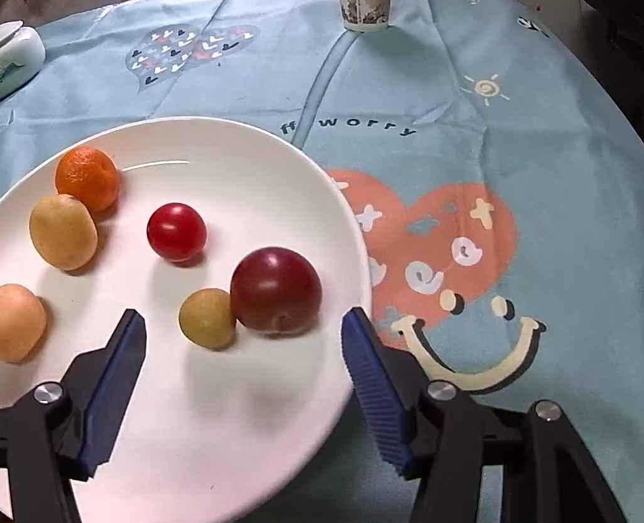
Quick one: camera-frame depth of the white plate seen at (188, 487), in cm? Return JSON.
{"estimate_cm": 13.7}
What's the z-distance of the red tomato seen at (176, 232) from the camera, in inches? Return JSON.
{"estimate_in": 7.4}
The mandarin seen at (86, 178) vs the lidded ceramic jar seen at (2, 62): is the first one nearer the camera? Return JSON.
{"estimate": true}
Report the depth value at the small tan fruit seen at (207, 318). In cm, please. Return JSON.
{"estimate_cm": 16.3}
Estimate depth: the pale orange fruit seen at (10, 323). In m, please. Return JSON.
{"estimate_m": 0.152}
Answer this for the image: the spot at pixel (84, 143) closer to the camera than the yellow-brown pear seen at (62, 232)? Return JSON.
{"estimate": false}
